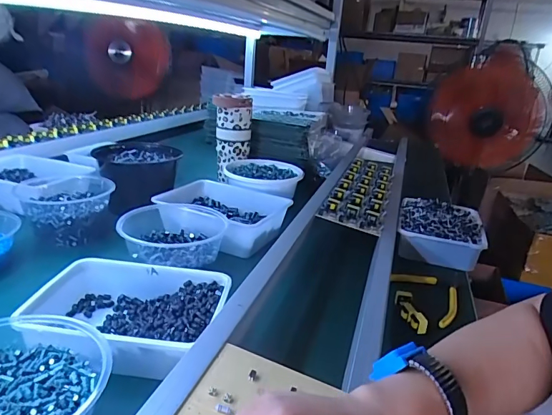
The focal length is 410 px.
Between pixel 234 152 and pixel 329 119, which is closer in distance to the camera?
pixel 234 152

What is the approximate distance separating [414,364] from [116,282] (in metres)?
0.38

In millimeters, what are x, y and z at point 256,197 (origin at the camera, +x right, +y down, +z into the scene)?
(-37, -19, 771)

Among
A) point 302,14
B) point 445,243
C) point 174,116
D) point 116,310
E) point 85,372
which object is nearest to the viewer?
point 85,372

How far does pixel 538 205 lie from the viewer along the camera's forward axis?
1899mm

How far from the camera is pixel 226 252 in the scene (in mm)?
674

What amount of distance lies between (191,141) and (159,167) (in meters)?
0.66

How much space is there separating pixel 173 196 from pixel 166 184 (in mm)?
111

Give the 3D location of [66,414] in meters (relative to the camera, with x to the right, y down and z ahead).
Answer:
(-0.149, 0.147, 0.293)

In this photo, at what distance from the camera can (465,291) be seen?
0.61 metres

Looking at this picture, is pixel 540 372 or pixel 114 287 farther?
pixel 114 287

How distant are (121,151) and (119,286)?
0.41 m

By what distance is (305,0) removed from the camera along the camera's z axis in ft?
3.55

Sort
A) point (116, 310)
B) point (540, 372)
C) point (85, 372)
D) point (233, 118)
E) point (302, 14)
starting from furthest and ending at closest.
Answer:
point (302, 14), point (233, 118), point (116, 310), point (85, 372), point (540, 372)

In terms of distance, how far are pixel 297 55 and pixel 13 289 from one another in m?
2.23

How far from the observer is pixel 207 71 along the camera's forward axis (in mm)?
1869

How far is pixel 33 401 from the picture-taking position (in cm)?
30.2

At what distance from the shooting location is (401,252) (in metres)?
0.70

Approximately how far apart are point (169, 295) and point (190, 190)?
11.90 inches

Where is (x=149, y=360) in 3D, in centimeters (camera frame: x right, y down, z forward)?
(-12.2, 14.8, 39.8)

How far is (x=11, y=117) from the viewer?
2.10m

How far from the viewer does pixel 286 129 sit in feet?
3.36
